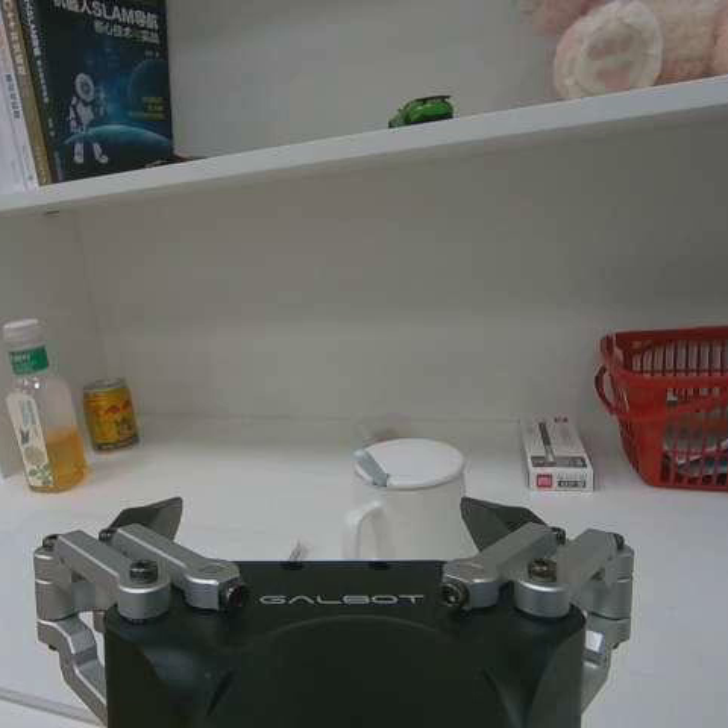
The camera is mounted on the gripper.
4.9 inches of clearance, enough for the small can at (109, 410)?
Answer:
yes
